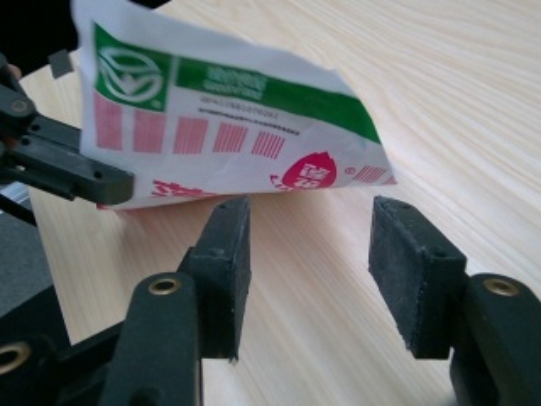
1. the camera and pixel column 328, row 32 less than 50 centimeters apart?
Yes
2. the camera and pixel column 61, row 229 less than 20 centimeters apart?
No
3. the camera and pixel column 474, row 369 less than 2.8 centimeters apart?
No
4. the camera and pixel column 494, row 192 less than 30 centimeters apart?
Yes
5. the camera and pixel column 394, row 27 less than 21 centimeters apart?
No
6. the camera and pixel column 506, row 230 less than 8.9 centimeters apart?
No
